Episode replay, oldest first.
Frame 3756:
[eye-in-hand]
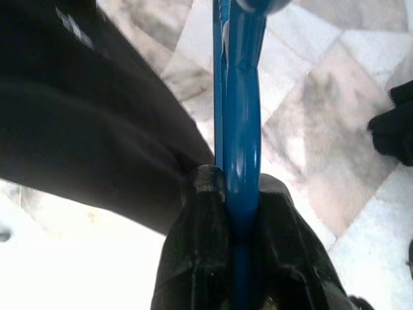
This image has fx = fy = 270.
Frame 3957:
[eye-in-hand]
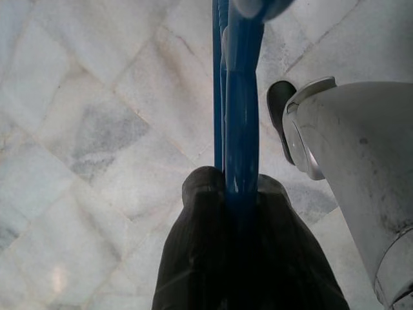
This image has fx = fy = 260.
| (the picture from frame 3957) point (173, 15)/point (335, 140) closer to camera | point (335, 140) |
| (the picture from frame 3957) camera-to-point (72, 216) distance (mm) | 765 |
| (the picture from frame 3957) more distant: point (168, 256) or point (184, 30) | point (184, 30) |
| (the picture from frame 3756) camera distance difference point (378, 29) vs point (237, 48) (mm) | 680 |
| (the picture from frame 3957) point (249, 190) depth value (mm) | 69 |
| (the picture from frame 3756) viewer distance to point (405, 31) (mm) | 733 |
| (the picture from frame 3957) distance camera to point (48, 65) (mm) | 660 |
